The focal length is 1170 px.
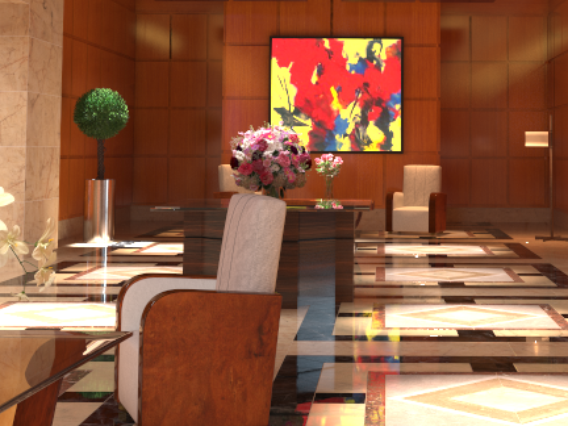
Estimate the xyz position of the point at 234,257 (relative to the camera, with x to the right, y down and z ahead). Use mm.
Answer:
(-208, 184, 5097)

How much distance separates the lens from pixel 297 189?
1735 cm

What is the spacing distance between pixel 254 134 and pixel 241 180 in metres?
0.39

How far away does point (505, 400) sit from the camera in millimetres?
5535

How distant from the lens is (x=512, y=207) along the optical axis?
1927 centimetres

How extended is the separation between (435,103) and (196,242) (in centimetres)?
863

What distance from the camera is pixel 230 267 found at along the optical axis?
5131mm

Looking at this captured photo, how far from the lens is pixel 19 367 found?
12.3 ft

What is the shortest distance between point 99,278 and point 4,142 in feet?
8.91

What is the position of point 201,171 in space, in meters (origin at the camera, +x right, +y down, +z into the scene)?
(-1.36, -0.70, 19.66)

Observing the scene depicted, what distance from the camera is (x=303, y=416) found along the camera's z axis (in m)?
5.27

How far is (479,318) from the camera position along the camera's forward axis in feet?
26.8

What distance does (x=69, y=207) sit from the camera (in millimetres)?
15889

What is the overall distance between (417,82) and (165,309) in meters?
12.8

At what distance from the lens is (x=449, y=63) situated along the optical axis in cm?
1921

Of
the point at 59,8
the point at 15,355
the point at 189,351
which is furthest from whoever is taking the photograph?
the point at 59,8

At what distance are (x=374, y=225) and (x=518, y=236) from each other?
226cm

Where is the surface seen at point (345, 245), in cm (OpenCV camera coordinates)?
(48, 25, 909)

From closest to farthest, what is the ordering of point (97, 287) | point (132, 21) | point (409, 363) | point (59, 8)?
point (409, 363) → point (97, 287) → point (59, 8) → point (132, 21)

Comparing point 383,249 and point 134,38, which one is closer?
point 383,249

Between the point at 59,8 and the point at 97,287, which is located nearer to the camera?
the point at 97,287

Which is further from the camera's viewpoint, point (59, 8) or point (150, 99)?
point (150, 99)

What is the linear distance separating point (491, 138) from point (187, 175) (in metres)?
5.10
